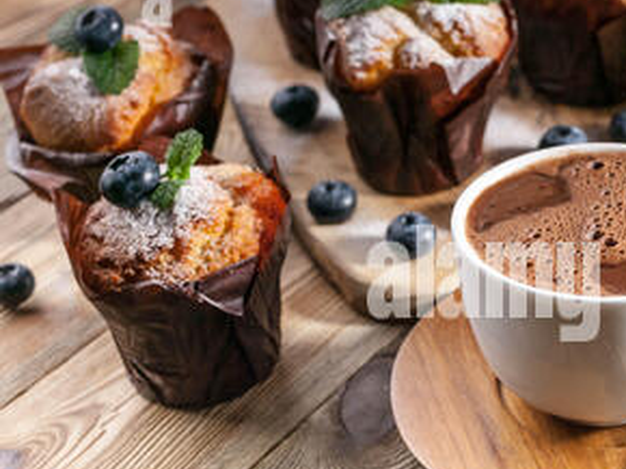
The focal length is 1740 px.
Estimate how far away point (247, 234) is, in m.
0.62
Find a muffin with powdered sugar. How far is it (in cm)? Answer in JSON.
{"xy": [184, 269], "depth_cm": 60.4}
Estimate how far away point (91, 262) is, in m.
0.61
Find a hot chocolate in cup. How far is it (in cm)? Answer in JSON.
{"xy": [603, 314], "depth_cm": 54.6}
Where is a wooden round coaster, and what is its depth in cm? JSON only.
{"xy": [581, 457], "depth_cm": 58.4}
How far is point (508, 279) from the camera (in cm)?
55.3
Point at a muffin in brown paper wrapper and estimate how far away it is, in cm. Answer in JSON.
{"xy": [191, 316], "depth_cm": 60.6}
